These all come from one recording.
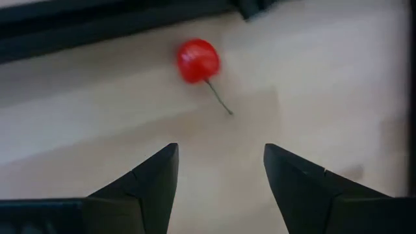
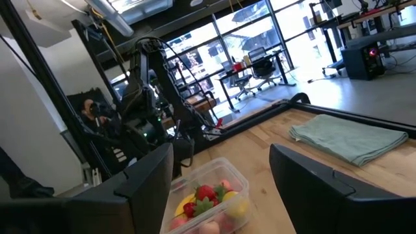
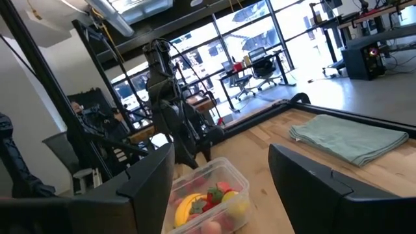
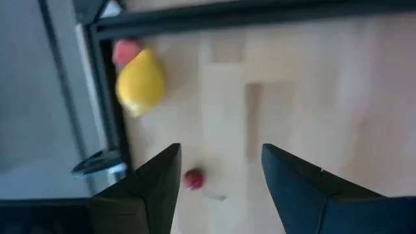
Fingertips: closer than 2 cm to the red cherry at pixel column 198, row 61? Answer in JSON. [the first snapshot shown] {"answer": false}
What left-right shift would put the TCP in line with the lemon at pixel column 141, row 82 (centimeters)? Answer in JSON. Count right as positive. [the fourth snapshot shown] {"right_cm": -7.1}
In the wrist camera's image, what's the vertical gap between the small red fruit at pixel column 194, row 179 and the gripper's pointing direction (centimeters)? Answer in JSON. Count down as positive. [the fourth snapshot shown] {"down_cm": 8.9}
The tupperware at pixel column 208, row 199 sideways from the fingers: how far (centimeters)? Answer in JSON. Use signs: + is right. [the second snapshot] {"right_cm": -1.0}
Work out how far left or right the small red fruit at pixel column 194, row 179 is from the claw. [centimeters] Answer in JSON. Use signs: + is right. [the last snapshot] {"right_cm": -2.6}
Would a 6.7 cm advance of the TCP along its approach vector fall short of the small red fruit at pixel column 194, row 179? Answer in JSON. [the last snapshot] {"answer": true}
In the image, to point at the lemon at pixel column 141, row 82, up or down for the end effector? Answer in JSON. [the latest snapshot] {"answer": "up"}
